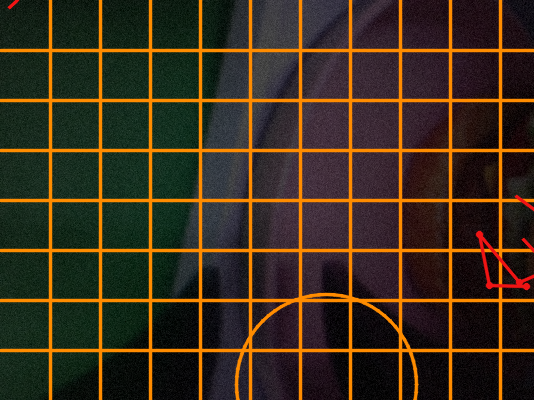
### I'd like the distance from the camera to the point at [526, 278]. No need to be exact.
17 cm.

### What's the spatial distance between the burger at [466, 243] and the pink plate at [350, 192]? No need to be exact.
6 cm.

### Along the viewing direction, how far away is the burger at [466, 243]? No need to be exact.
19 cm.

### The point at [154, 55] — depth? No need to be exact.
17 cm.

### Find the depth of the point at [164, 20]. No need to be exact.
17 cm.

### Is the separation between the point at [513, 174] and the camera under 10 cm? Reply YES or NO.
NO.

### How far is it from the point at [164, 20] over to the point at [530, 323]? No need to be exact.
19 cm.

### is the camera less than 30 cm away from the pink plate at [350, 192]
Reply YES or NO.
YES.

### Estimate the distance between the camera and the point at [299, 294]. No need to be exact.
17 cm.

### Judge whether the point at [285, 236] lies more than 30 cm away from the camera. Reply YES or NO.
NO.

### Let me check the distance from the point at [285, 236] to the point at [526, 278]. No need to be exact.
10 cm.

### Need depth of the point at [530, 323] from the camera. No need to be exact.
17 cm.

